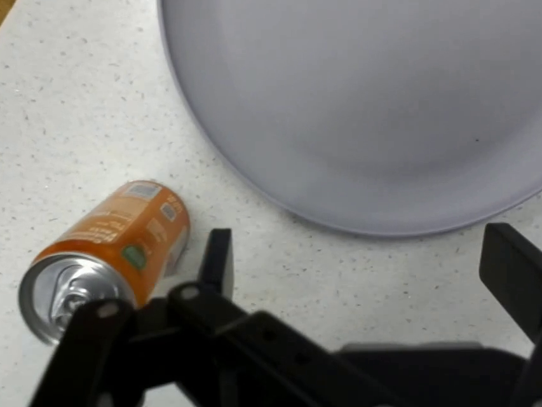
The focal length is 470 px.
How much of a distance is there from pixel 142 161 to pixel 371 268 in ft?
0.517

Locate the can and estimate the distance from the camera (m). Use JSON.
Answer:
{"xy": [126, 229], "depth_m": 0.218}

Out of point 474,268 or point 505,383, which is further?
point 474,268

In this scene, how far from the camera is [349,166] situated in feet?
0.897

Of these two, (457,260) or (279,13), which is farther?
(457,260)

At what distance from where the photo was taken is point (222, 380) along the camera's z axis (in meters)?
0.099

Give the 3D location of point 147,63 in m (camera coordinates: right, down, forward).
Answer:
(-0.071, -0.080, 0.265)

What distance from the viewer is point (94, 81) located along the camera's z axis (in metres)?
0.269

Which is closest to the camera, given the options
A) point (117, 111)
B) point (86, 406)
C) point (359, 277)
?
point (86, 406)

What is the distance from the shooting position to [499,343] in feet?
1.016

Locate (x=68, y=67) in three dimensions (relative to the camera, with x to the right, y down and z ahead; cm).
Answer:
(-11.6, -7.9, 26.7)

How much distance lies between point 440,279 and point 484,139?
92 millimetres

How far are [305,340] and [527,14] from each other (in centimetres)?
23.7

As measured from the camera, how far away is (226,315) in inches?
4.13

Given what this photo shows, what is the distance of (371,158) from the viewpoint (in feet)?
0.892

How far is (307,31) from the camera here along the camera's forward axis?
0.254 meters

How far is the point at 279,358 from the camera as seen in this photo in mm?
87

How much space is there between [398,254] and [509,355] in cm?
19.9

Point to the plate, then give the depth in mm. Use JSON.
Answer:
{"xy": [400, 95], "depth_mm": 262}
